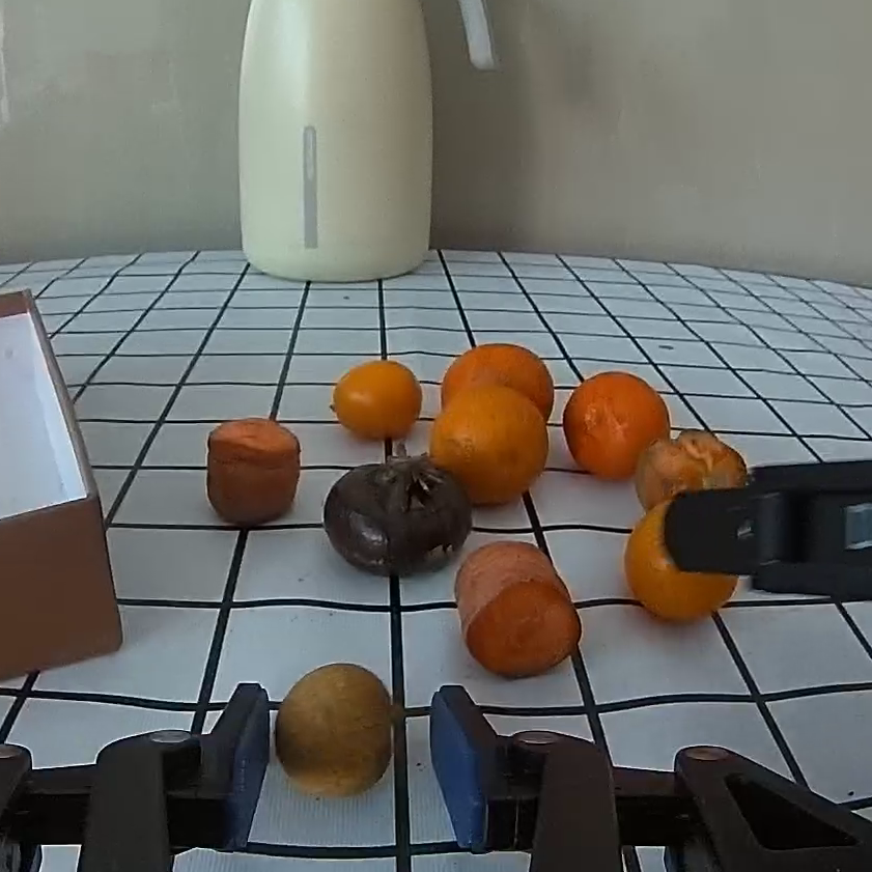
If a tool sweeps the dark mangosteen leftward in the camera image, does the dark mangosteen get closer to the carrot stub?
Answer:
Yes.
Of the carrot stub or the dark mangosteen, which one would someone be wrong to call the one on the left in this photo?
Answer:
The dark mangosteen.
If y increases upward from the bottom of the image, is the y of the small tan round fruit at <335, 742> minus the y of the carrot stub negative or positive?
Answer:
Negative.
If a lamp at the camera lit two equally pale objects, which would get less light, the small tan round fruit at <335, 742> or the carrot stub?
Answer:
The carrot stub.
